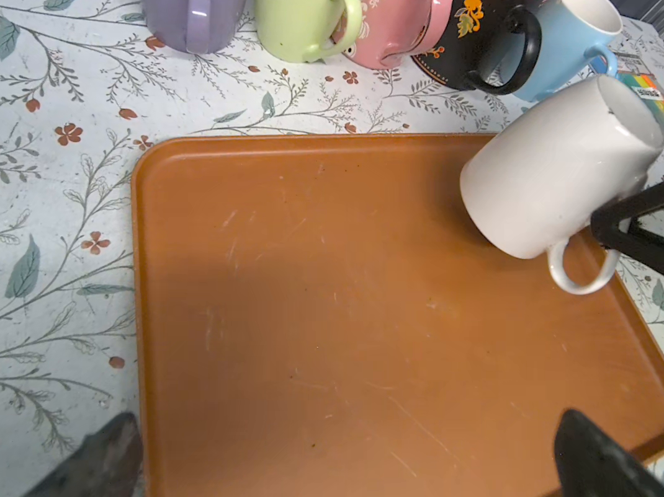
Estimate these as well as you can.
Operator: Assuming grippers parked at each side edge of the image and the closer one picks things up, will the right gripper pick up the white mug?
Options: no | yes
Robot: yes
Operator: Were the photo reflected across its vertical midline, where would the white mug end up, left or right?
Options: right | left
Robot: left
